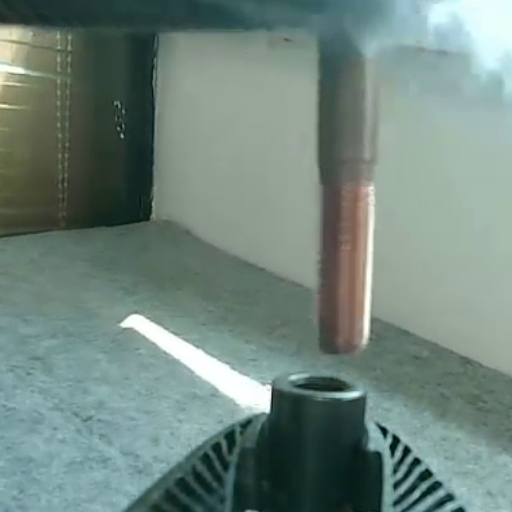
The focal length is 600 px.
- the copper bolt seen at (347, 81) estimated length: 2.3 in
